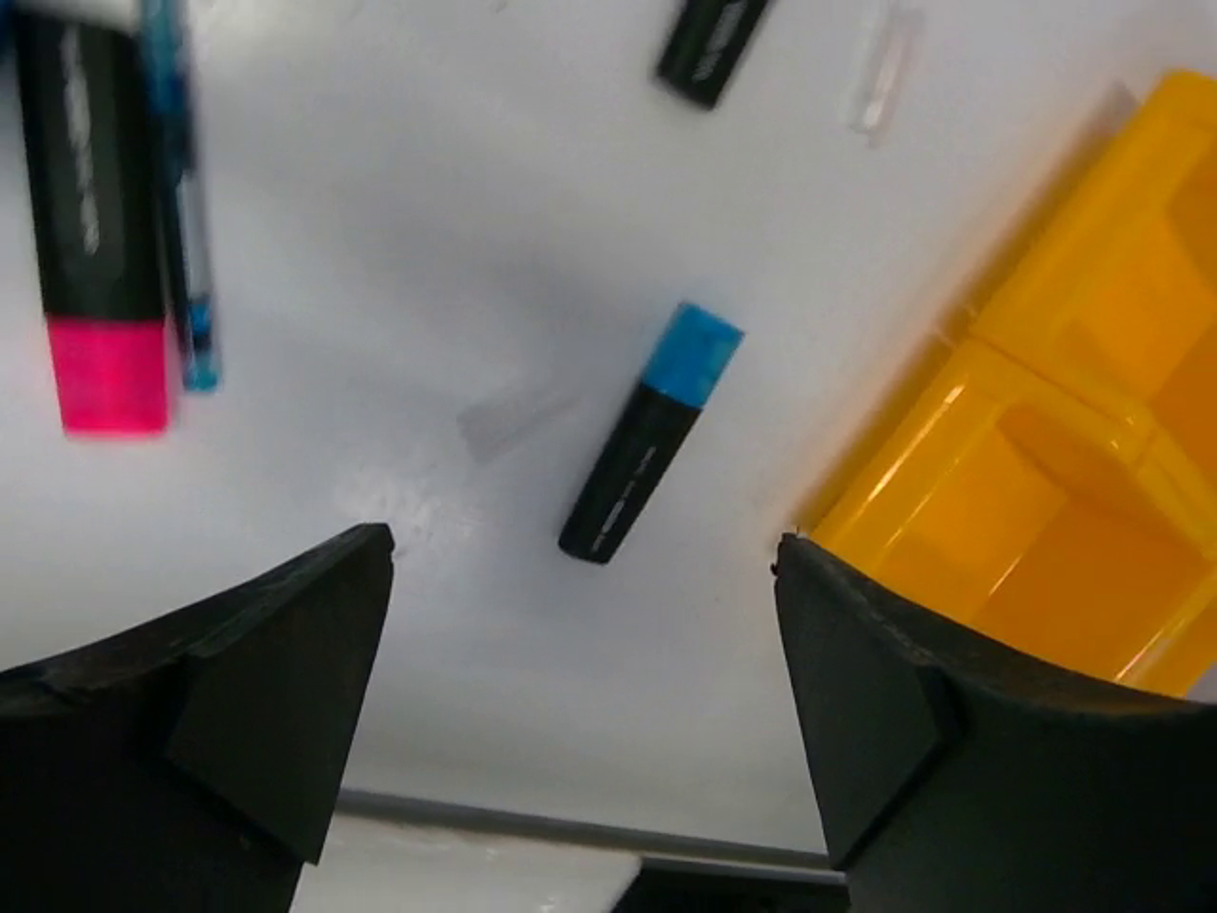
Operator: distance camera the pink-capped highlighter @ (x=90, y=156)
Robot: 18 centimeters
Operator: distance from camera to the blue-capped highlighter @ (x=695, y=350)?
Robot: 26 centimeters
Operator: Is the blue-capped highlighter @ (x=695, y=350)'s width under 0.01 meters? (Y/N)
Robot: N
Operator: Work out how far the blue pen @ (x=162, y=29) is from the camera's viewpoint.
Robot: 18 centimeters
